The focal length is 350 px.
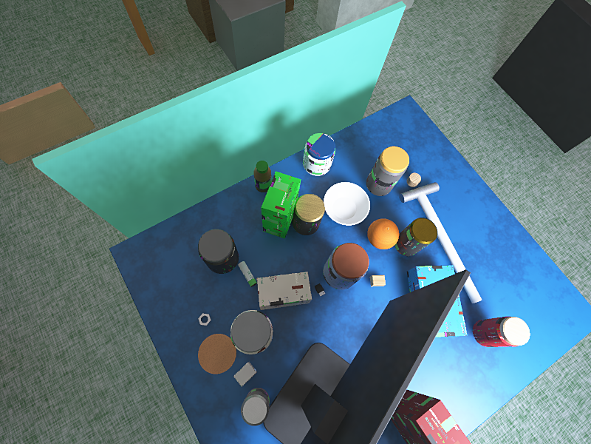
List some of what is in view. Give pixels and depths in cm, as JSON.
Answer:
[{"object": "jar", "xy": [387, 170], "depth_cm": 84.6}, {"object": "cylinder", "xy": [414, 180], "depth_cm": 96.9}, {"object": "block", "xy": [245, 374], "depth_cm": 76.3}, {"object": "box", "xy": [284, 290], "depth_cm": 79.3}]

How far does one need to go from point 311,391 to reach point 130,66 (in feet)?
6.178

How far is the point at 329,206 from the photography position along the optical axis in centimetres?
93.8

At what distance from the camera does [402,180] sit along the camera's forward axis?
0.993 meters

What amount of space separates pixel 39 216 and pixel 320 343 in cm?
145.1

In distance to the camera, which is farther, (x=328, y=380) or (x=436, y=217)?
(x=436, y=217)

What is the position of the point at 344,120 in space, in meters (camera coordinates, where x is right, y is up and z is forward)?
(0.193, 0.396, 1.357)

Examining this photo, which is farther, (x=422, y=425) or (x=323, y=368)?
(x=323, y=368)

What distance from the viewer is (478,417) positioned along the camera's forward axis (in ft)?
2.602

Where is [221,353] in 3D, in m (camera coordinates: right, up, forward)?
(-0.171, -0.305, 0.804)

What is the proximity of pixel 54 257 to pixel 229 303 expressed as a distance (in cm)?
109.5

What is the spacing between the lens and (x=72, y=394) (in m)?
1.323

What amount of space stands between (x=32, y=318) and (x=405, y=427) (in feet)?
4.841

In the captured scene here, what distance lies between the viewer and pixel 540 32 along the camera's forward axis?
1.661 m

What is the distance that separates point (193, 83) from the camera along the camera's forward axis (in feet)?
6.092

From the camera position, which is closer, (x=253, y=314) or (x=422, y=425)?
(x=422, y=425)

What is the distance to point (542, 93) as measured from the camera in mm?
1789

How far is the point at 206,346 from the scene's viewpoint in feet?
2.646
